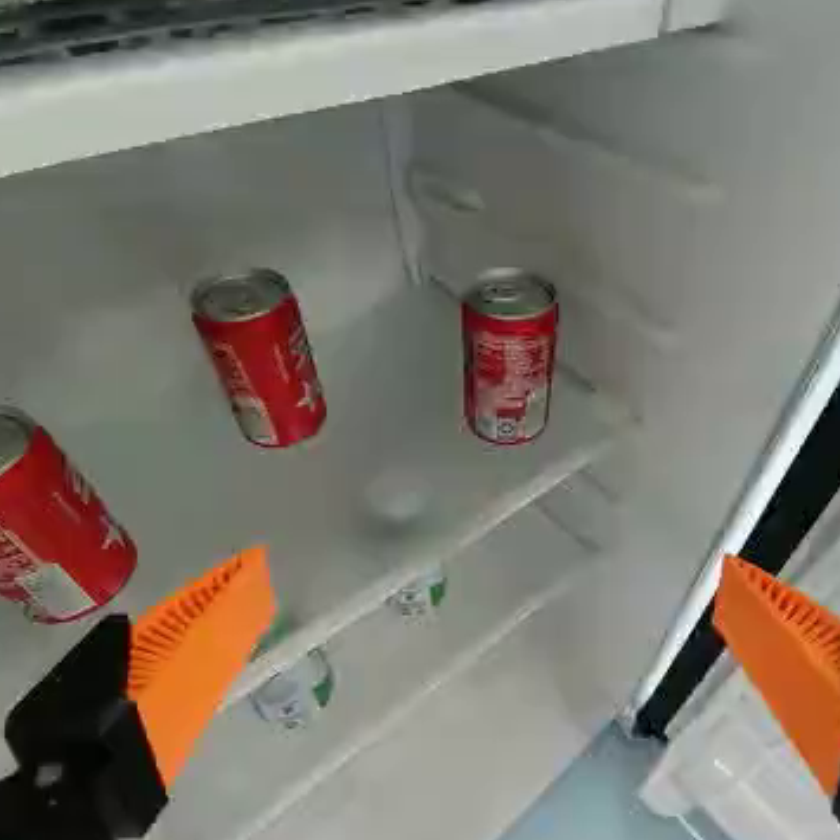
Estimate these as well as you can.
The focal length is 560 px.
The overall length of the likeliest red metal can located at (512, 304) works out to 0.110 m.
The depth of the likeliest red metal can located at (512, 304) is 0.318 m.
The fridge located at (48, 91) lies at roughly 0.115 m from the camera.
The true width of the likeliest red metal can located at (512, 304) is 0.053 m.
